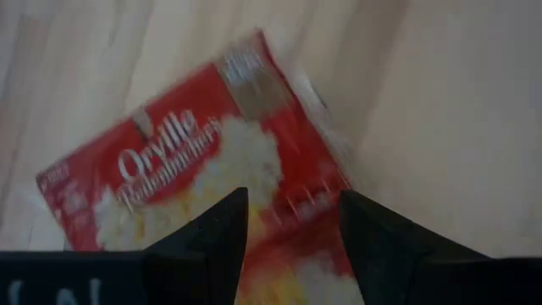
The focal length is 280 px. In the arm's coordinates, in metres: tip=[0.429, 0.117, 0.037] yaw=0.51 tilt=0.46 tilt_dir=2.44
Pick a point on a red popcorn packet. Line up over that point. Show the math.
Red popcorn packet: at (223, 135)
Where the gripper would land: (302, 198)
Gap right in the picture ~ -0.039 m
Gap up in the picture ~ 0.031 m
Picture right, in the arm's axes = (cos(yaw), sin(yaw)) = (cos(0.51), sin(0.51)) = (0.873, 0.488)
Picture up, in the arm's axes = (-sin(yaw), cos(yaw)) = (-0.488, 0.873)
Move = gap right * picture right + gap up * picture up = -0.039 * (0.873, 0.488) + 0.031 * (-0.488, 0.873) = (-0.049, 0.008) m
New position = tip + move = (0.429, 0.117) + (-0.049, 0.008) = (0.380, 0.125) m
Distance to move = sqrt((-0.049)**2 + 0.008**2) = 0.050 m
Lined up to begin with (within 0.02 m)? 0.050 >= 0.02, so no
